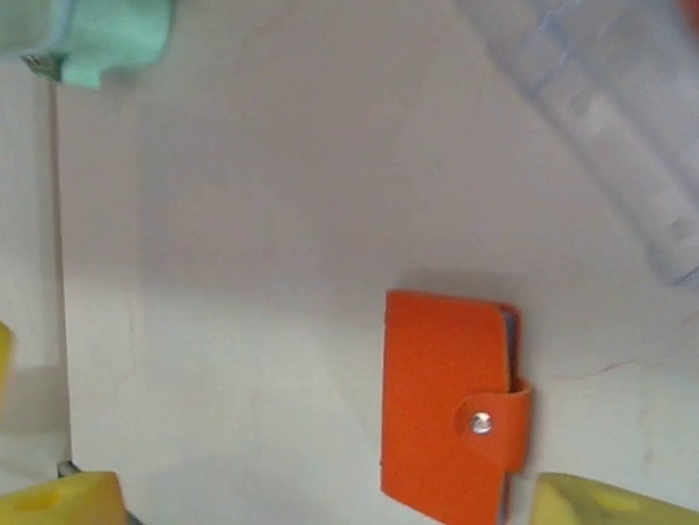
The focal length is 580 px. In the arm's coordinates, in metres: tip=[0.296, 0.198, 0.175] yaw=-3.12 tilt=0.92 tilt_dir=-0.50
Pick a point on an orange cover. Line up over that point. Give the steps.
Orange cover: pixel (451, 354)
Where the gripper would land: (680, 368)
Offset right in the picture ≈ -0.086 m
Offset up in the picture ≈ -0.005 m (measured in the arm's xy plane; from this camera angle, the point appears above the landing spot)
Picture right, in the arm's axes = (cos(yaw), sin(yaw)) = (cos(-3.12), sin(-3.12)) = (-1.000, -0.022)
Picture up, in the arm's axes = (-sin(yaw), cos(yaw)) = (0.022, -1.000)
Move = offset right × picture right + offset up × picture up = -0.086 × (-1.000, -0.022) + (-0.005) × (0.022, -1.000) = (0.086, 0.007) m
Target = tip + move = (0.296, 0.198) + (0.086, 0.007) = (0.382, 0.205) m
Distance to move = √(0.086² + 0.007²) = 0.086 m
Lined up before moving (within 0.02 m)? 0.086 ≥ 0.02, so no
